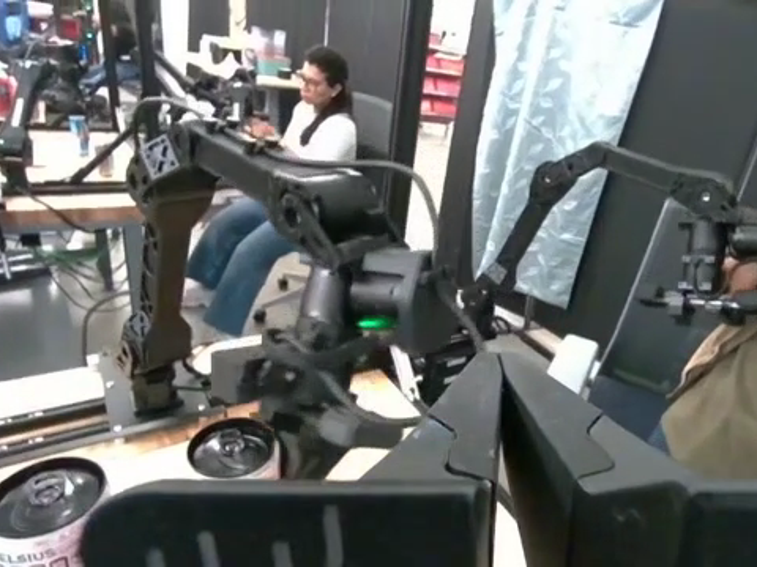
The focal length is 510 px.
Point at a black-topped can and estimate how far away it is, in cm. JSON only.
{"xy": [235, 451], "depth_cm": 32.7}
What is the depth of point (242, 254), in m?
2.136
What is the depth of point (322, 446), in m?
0.393
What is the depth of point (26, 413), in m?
0.693
